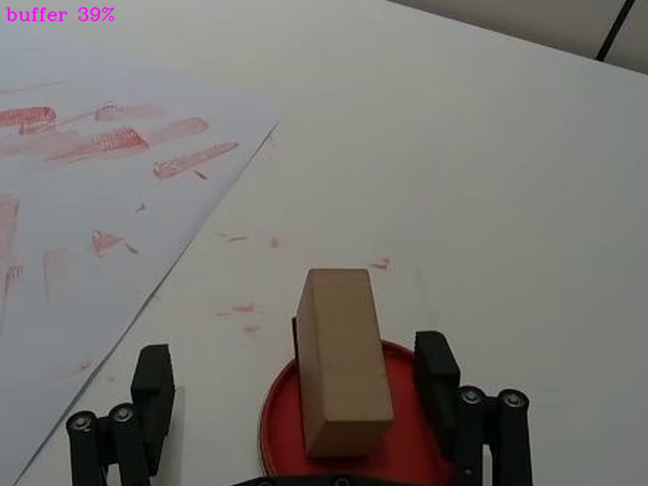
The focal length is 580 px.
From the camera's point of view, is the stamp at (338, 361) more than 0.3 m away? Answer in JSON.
{"result": false}
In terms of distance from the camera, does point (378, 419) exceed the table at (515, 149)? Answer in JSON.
{"result": false}
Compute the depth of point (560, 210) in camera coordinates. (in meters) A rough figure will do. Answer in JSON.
{"result_m": 0.27}
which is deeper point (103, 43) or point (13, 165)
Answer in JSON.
{"result": "point (103, 43)"}
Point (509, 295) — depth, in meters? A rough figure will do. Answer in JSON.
{"result_m": 0.24}
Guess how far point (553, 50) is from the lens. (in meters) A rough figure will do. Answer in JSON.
{"result_m": 0.35}
